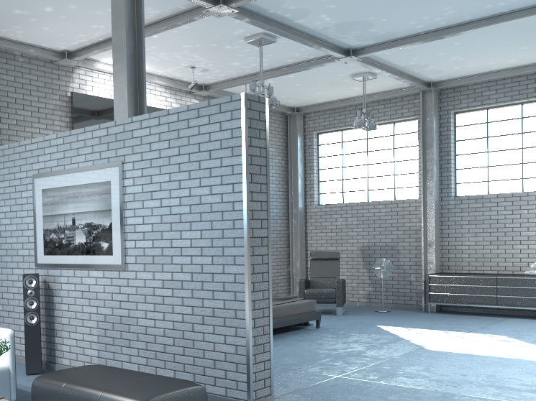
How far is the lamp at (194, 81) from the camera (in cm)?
979.7
